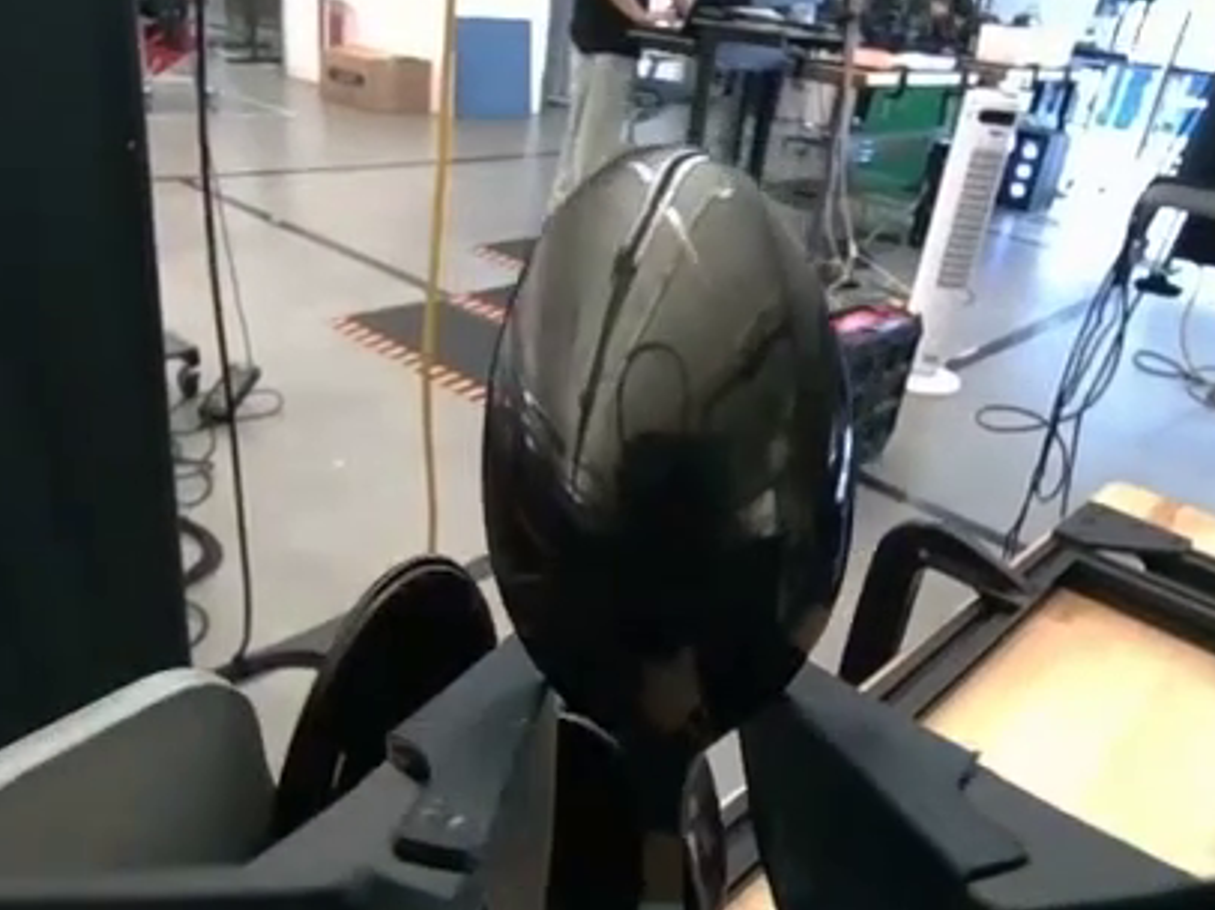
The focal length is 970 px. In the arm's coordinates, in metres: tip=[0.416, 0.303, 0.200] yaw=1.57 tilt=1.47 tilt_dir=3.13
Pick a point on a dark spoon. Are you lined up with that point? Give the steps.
Dark spoon: at (662, 471)
Spot straight below the gripper: (663, 693)
Error right in the image ≈ -0.006 m
Error up in the image ≈ -0.017 m, after correcting for the viewing angle (in raw pixels, the point is above the landing spot)
Image right, in the arm's axes = (cos(yaw), sin(yaw)) = (cos(1.57), sin(1.57)) = (0.001, 1.000)
Image up, in the arm's axes = (-sin(yaw), cos(yaw)) = (-1.000, 0.001)
Move = error right * image right + error up * image up = -0.006 * (0.001, 1.000) + (-0.017) * (-1.000, 0.001) = (0.017, -0.006) m
Target = tip + move = (0.416, 0.303) + (0.017, -0.006) = (0.433, 0.297) m
Length of the move = sqrt(0.017^2 + (-0.006)^2) = 0.018 m
Lined up (within 0.02 m)? 0.018 < 0.02, so yes
